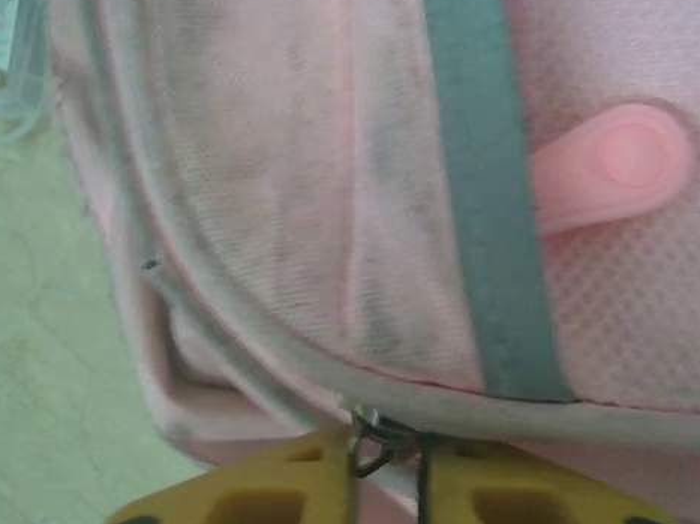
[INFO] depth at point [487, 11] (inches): 3.3
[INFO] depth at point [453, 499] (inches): 2.7
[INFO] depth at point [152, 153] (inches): 4.2
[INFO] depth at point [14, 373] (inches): 10.6
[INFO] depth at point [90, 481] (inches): 9.7
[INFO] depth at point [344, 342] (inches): 3.7
